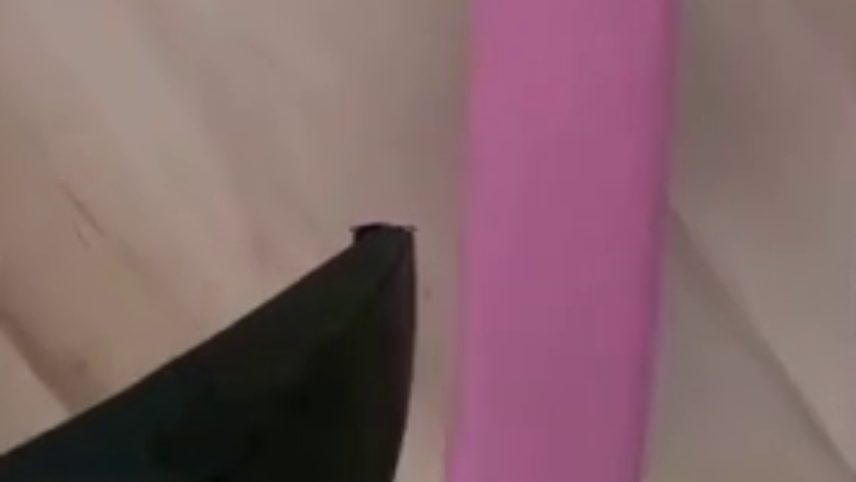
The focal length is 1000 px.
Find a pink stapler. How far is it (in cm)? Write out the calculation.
Pixel: (563, 162)
Edges: (469, 175), (667, 187)
Size in the image = sqrt((667 - 469)^2 + (187 - 175)^2) = 198 px
True size: about 3.0 cm
Distance = focal length * true size / size in the image = 1000 * 3.0 / 198 = 15.2 cm
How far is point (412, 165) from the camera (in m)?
0.22
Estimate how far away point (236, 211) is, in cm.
21.7
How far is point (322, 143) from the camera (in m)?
0.22
